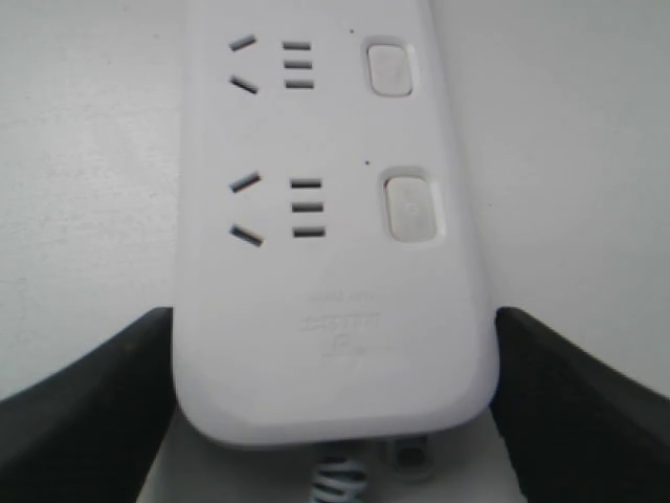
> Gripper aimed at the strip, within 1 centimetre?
No.
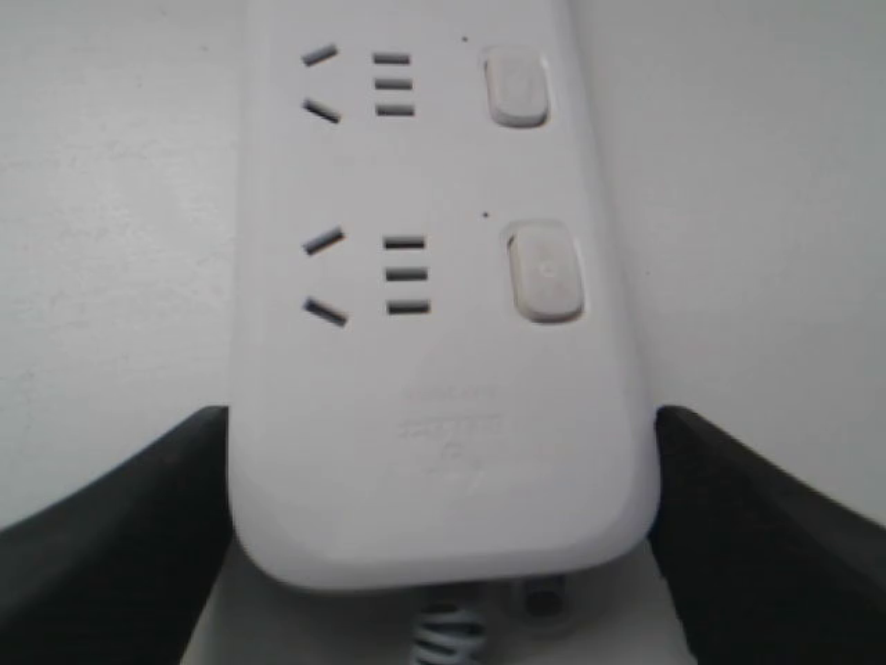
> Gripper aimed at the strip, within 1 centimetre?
No.
